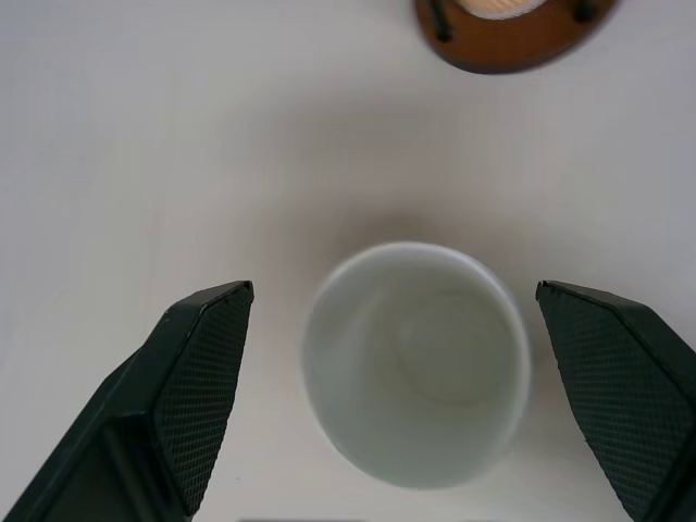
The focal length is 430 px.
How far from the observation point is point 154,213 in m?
0.299

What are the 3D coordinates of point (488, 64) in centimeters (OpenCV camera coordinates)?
(7.0, -10.0, 21.3)

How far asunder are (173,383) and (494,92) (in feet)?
0.678

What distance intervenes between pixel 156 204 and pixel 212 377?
25.7 cm

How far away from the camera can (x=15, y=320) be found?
35.6 cm

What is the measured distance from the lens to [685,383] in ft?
0.199

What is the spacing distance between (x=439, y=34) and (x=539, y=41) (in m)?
0.051

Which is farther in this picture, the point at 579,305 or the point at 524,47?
the point at 524,47

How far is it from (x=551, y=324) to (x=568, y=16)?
17.3cm

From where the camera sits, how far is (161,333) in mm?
70

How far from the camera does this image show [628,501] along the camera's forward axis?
7.1cm

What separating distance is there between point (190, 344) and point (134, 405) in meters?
0.013

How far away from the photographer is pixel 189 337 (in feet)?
0.225

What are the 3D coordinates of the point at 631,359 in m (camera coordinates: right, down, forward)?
(0.046, 0.016, 0.070)

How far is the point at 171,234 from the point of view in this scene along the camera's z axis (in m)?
0.291

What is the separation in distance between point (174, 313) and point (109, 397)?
0.062 feet

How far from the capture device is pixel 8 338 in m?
0.357

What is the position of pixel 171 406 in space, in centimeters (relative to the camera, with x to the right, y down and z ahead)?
(-2.6, 2.1, 6.2)

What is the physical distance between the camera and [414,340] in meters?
0.195
